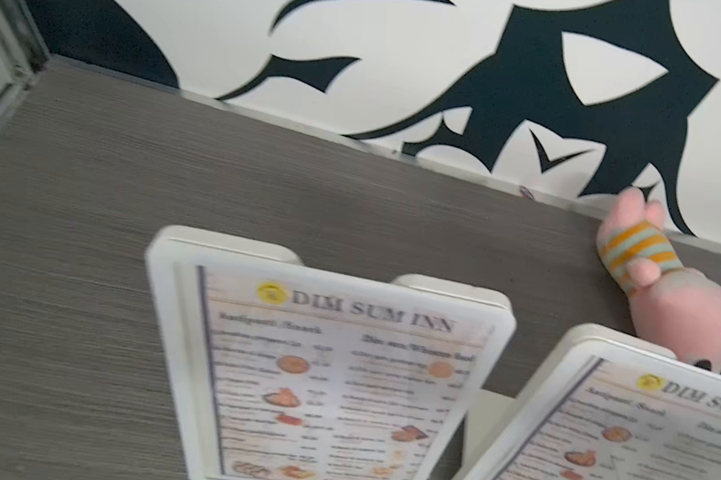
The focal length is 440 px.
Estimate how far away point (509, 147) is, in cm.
54.3
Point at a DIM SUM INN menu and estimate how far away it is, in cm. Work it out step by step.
Pixel: (330, 370)
Edge pixels: (166, 349), (463, 411)
Apparent size = sqrt((463 - 166)^2 + (411 - 349)^2) = 303 px
Real size: about 16.6 cm
Depth = focal length * real size / apparent size = 440 * 16.6 / 303 = 24.1 cm
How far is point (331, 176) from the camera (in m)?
0.490
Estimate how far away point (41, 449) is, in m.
0.313
